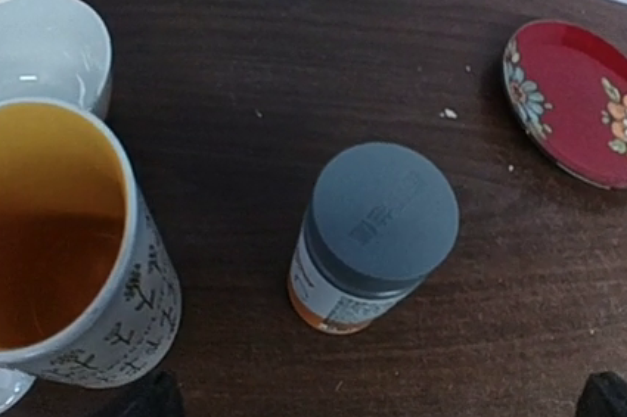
To tow the mug seen at (34, 268) toward the nearer side edge of the picture, do you pull it left? -> yes
If each half of the frame held a separate inventory, which half's inventory, right or left, would contain the mug seen at (34, 268)? -> left
